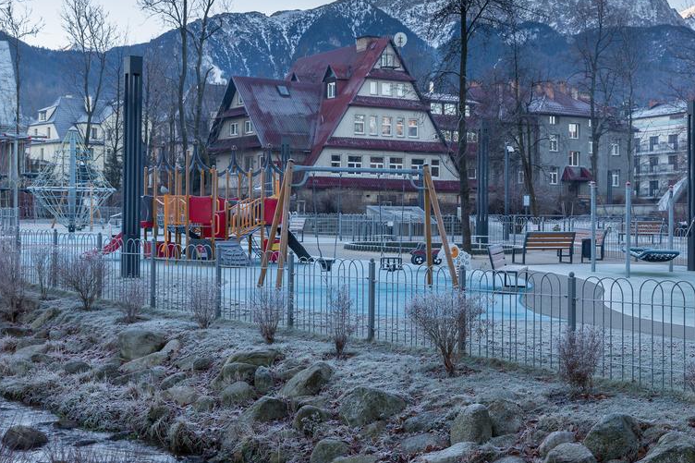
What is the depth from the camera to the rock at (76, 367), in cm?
1333.6
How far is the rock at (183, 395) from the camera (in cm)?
1161.7
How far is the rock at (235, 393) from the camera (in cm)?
1116.4
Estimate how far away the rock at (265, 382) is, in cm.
1139.1
